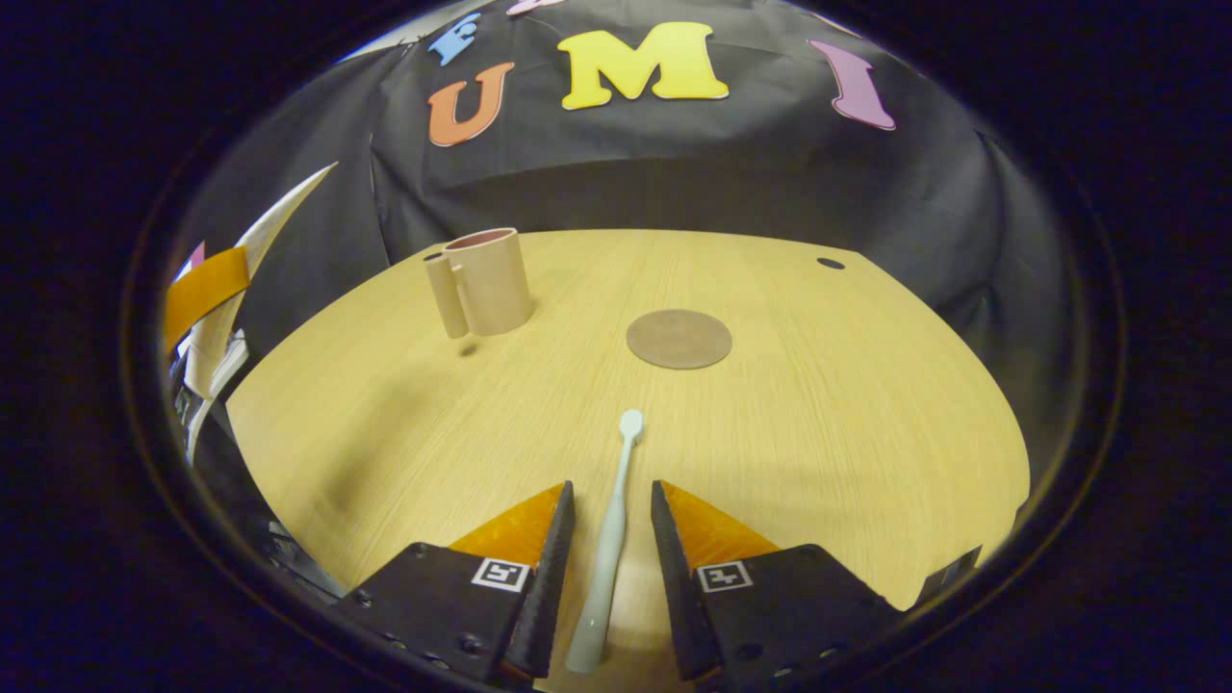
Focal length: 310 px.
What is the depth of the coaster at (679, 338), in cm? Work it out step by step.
Real span ~ 9.6 cm
Edges: (626, 339), (732, 339)
Apparent span = 732 - 626 = 106 px
Depth = focal length * real span / apparent span = 310 * 9.6 / 106 = 28.1 cm
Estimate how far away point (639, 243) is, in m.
0.533
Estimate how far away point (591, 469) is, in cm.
16.6
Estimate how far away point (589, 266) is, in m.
0.441
